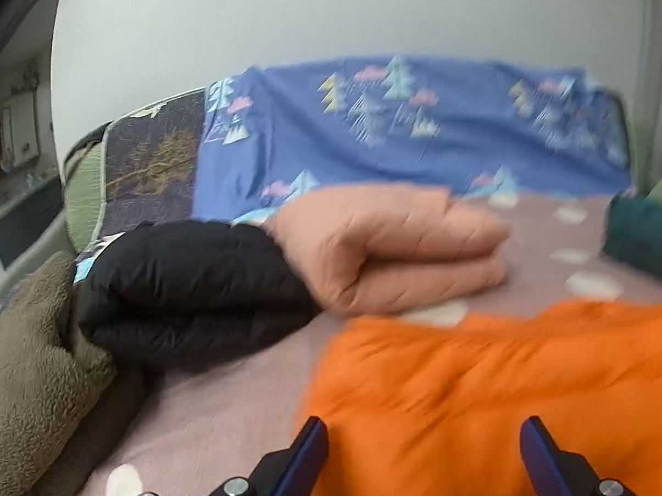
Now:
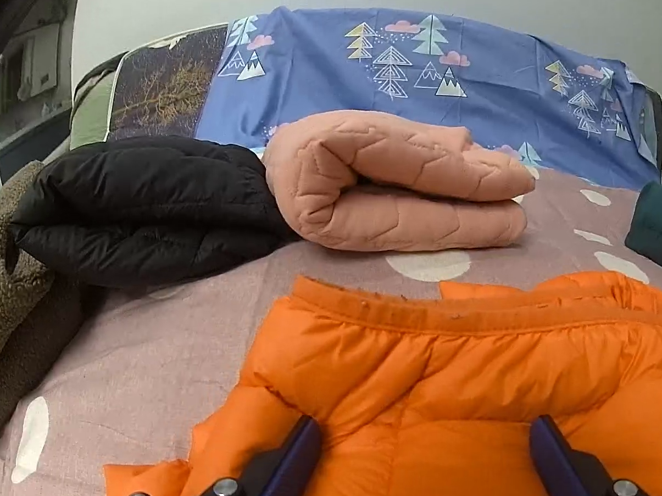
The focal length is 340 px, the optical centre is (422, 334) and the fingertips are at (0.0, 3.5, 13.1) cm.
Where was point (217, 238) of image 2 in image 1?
[263, 319]
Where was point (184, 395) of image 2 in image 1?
[269, 445]
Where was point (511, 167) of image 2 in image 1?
[487, 226]
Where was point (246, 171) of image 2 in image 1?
[272, 257]
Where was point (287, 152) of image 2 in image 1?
[312, 246]
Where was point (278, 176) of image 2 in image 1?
[307, 266]
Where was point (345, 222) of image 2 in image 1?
[367, 295]
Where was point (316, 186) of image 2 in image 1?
[341, 272]
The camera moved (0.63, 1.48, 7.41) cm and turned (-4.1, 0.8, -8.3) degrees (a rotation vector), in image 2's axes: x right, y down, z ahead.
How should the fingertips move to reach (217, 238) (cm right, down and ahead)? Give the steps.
Same point in image 1: (263, 319)
Lens distortion: too large to triangulate
Depth ≈ 20.6 cm
Right of the camera ≈ -14.8 cm
Down from the camera ≈ -7.0 cm
From the fingertips = (right, down, depth) − fingertips = (-14.8, -7.0, 20.6) − (0.0, 3.5, 13.1) = (-14.8, -10.5, 7.5) cm
Between the fingers? no
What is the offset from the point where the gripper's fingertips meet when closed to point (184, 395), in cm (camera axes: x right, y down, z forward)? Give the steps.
Same point in image 1: (269, 445)
Lens distortion: too large to triangulate
Depth ≈ 14.7 cm
Right of the camera ≈ -12.7 cm
Down from the camera ≈ 3.3 cm
From the fingertips = (right, down, depth) − fingertips = (-12.7, 3.3, 14.7) − (0.0, 3.5, 13.1) = (-12.7, -0.2, 1.6) cm
Between the fingers? no
